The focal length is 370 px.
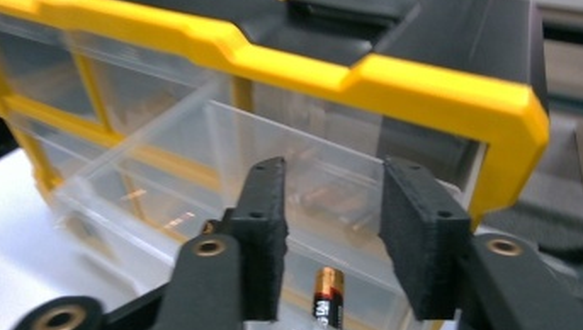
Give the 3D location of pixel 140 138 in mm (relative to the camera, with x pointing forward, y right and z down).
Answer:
(142, -57, -10)

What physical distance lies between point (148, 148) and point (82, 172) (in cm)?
2.8

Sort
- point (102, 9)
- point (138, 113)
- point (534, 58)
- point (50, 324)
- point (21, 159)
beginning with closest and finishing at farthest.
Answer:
1. point (50, 324)
2. point (534, 58)
3. point (102, 9)
4. point (138, 113)
5. point (21, 159)

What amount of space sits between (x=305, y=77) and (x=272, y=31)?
0.049 meters

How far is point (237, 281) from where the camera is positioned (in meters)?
0.062

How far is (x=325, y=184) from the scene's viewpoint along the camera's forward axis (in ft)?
0.527

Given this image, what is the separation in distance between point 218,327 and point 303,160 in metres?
0.112

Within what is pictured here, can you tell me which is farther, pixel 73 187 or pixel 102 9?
pixel 102 9

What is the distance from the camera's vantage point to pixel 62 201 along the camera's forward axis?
0.120m

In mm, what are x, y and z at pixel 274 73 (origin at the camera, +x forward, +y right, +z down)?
(160, -7, -39)

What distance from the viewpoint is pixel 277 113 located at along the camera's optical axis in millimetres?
192

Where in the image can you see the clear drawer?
(301, 135)

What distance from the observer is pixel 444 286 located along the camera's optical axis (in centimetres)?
7.6

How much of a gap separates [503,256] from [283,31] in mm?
157

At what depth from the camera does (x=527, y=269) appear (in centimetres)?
6.2

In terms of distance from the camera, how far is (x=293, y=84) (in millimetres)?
158

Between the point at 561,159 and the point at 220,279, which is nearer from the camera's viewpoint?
the point at 220,279

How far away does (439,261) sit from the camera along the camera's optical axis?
7.4cm
